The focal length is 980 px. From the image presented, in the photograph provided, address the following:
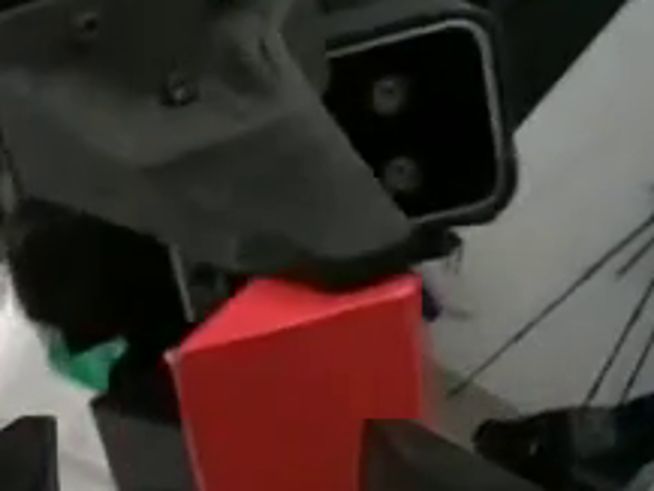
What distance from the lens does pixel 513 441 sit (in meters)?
0.871

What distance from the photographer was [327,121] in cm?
14.2

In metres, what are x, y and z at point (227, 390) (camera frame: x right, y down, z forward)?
(-0.012, 0.017, 0.112)

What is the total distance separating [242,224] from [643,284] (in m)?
3.403

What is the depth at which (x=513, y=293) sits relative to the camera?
11.151 ft

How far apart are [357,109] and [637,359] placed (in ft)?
11.262

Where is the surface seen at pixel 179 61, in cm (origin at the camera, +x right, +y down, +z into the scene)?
(-2.5, -3.1, 16.4)

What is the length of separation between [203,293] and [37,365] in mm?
409

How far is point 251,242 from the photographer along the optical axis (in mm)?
124

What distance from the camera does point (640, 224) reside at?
328.8cm

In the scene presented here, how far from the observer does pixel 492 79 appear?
22.0cm

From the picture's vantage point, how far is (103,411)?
0.175 metres

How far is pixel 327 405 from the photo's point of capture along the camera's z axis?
0.114 meters

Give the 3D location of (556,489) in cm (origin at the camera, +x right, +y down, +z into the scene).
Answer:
(18.0, 20.2, 85.5)

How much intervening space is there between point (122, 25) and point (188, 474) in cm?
7.6

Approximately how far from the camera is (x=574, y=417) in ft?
2.842
